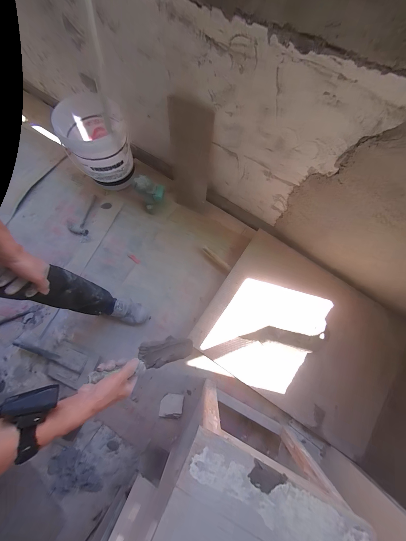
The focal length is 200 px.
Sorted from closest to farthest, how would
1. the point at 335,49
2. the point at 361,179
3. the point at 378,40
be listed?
the point at 378,40
the point at 335,49
the point at 361,179

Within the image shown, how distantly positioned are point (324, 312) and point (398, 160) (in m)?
0.56

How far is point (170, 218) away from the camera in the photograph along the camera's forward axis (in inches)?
39.61

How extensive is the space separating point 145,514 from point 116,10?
158.7 cm

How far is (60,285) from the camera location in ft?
1.86

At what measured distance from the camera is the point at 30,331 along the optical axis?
2.860 feet

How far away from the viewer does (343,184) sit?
550 mm

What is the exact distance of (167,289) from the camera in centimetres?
92.1

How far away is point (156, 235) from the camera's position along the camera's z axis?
97.1cm

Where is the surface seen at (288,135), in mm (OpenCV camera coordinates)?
(230, -362, 530)

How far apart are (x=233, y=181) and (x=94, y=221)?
0.70 m

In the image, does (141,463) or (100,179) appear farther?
(100,179)

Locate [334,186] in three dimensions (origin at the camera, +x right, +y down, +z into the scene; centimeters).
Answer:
(37.7, -24.3, 57.1)

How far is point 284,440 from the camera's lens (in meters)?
0.63

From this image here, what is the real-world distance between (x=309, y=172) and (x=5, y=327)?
1.32 m

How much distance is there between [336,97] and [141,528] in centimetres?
139.6

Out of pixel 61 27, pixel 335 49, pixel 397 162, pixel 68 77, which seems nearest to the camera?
pixel 335 49

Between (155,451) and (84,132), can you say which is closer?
(155,451)

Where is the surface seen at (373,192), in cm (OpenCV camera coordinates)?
(44.0, -20.3, 51.3)

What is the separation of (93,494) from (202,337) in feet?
2.20

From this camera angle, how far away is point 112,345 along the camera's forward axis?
2.744ft

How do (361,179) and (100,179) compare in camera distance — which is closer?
(361,179)

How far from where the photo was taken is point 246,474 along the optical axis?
0.39 metres
